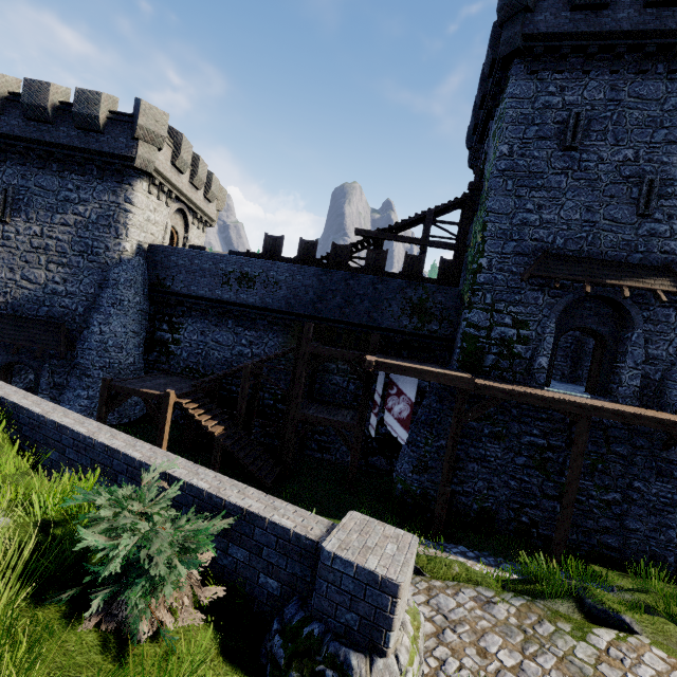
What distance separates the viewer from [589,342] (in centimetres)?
2017

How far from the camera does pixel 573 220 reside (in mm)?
14102

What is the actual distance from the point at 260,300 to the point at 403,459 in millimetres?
10942

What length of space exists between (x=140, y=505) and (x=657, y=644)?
9016 mm

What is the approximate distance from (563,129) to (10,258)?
27435mm

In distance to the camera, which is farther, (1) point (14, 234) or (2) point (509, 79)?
(1) point (14, 234)

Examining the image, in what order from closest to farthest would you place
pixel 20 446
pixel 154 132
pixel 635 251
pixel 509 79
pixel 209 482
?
1. pixel 209 482
2. pixel 20 446
3. pixel 635 251
4. pixel 509 79
5. pixel 154 132

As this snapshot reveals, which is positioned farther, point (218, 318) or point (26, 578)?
point (218, 318)

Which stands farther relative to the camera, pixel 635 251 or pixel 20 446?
pixel 635 251

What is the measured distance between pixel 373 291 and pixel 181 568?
1554cm

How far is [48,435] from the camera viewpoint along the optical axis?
657 cm

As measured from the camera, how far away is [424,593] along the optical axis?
7.23 meters

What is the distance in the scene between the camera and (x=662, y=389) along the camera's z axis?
1331 cm

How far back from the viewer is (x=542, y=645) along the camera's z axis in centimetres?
595

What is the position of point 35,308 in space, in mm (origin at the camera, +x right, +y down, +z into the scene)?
(-16158, -1607, 18047)

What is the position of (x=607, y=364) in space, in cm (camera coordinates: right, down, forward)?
(1149, 111, 1445)

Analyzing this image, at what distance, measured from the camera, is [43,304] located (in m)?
18.0

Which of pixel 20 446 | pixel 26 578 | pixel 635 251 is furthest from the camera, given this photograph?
pixel 635 251

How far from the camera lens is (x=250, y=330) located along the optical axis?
19281 mm

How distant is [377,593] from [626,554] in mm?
14724

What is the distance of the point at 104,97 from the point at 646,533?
99.8 feet

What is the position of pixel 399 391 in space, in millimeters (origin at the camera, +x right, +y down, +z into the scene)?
(2360, 2073, 13133)

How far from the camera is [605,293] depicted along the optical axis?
13750mm
